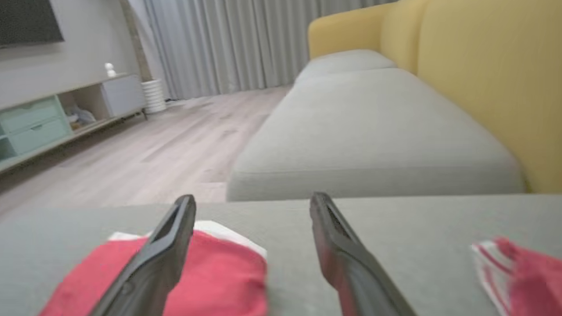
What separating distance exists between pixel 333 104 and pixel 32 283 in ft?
2.603

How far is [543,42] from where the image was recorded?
52.0 centimetres

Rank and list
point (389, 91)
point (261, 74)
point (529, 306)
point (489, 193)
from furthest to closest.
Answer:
point (261, 74) > point (389, 91) > point (489, 193) > point (529, 306)

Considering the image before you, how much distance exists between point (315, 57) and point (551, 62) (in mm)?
2494

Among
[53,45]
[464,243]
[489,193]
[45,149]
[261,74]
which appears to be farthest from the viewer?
[261,74]

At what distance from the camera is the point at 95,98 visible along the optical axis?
239.5cm

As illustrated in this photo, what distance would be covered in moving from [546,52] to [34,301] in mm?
798

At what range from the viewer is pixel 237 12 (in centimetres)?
338.6

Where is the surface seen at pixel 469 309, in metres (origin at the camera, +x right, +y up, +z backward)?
(0.136, -0.109, -0.210)

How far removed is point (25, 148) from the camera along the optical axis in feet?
5.603

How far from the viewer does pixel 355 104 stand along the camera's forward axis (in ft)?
2.809

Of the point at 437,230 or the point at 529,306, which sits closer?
the point at 529,306

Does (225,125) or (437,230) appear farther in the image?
(225,125)

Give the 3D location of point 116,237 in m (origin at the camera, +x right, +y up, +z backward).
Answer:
(-0.161, -0.077, -0.260)

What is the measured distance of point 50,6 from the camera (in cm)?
217.3

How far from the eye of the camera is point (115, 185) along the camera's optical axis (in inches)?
57.26

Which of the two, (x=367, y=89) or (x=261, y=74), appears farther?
(x=261, y=74)

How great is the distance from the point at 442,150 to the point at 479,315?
39.8 centimetres

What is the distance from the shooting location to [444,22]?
1.036 meters

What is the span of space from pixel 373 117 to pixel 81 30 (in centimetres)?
296.3

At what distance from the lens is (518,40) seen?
594mm

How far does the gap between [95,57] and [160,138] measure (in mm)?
1283

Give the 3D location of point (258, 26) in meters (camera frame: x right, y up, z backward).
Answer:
(-0.262, 1.513, -3.409)
